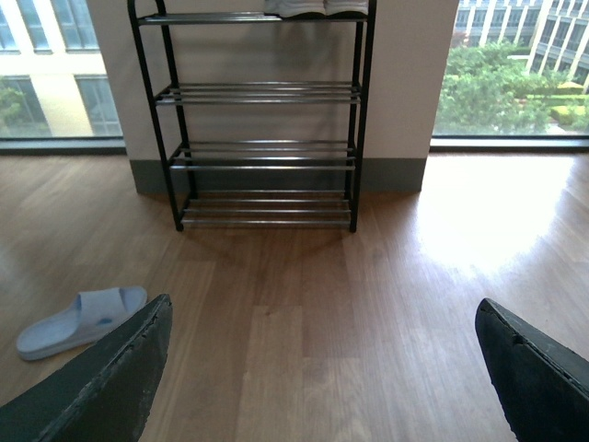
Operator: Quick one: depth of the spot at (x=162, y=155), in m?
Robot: 0.972m
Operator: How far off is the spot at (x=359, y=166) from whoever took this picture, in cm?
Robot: 96.9cm
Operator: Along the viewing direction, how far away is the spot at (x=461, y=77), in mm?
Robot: 1411mm
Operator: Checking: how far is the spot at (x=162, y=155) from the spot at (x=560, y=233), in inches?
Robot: 43.6in
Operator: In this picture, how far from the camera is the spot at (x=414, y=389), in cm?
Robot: 61.9cm
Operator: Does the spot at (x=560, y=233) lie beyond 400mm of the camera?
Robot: yes
